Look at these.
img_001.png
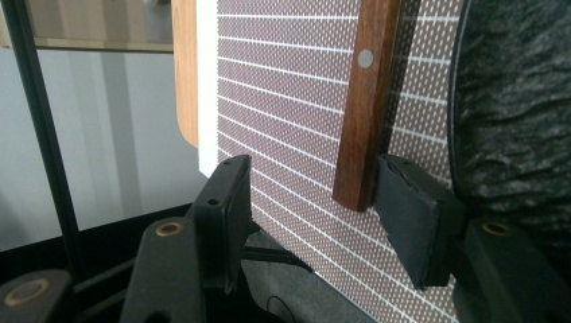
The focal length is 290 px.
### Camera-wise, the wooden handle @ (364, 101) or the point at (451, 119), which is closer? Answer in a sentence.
Pretty sure it's the point at (451, 119).

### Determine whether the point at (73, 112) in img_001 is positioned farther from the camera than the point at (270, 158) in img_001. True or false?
true

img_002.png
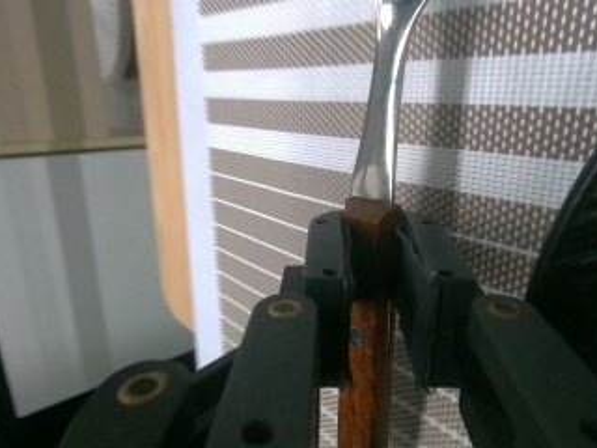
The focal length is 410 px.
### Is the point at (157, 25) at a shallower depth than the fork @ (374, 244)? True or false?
false

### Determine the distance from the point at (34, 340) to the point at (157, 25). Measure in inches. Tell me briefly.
About 45.1 in.

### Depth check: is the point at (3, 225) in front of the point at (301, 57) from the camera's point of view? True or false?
false

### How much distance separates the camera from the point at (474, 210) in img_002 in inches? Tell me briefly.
Approximately 4.0 in.

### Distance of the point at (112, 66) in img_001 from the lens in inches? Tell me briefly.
Depth: 40.7 in.

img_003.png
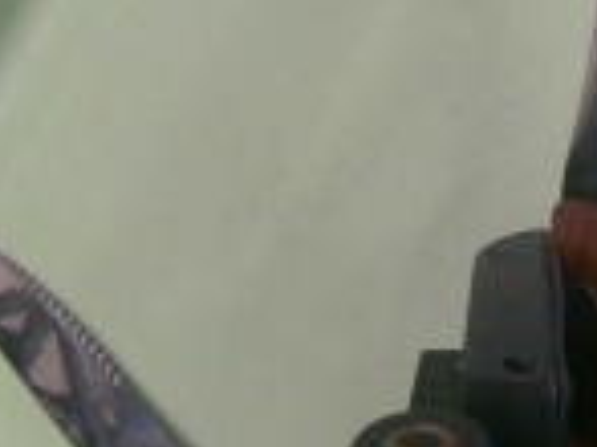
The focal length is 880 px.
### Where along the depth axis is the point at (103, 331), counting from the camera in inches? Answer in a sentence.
Its depth is about 6.9 in.

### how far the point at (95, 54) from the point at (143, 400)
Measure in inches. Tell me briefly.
Estimated: 2.5 in.

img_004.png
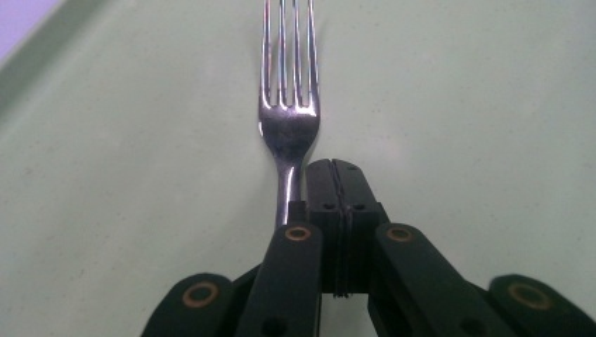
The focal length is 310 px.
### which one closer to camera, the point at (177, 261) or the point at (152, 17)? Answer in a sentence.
The point at (177, 261) is closer.

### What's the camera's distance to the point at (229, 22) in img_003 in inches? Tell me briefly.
6.6 in or so.

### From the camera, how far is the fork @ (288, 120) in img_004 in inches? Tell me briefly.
Roughly 4.8 in.

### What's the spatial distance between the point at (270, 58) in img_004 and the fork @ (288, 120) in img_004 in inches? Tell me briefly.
Just about 1.2 in.

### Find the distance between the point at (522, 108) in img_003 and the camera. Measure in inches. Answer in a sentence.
That's 5.5 in.

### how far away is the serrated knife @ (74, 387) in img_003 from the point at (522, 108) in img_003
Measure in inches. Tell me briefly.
Estimated: 3.8 in.

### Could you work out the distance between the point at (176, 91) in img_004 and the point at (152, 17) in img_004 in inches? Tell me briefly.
Looks like 1.6 in.

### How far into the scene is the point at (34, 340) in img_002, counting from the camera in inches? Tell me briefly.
About 43.8 in from the camera.

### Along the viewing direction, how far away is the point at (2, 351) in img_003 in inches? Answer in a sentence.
I'd say 7.3 in.

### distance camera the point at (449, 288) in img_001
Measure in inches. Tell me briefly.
Around 3.8 in.

